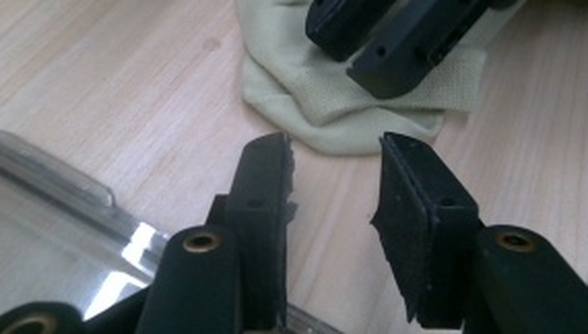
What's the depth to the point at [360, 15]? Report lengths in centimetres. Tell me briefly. From where the picture was taken, the point at [360, 15] is about 14.7 cm away.
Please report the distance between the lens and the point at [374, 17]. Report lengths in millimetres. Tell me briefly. From the viewpoint of this photo, the point at [374, 17] is 151 mm away.
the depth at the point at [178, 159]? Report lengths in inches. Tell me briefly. In this image, the depth of the point at [178, 159] is roughly 5.4 in.
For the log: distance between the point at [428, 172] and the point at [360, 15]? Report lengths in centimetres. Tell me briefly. The point at [428, 172] and the point at [360, 15] are 8.6 cm apart.
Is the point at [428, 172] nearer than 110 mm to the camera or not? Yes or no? yes
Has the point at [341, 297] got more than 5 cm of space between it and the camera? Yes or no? yes
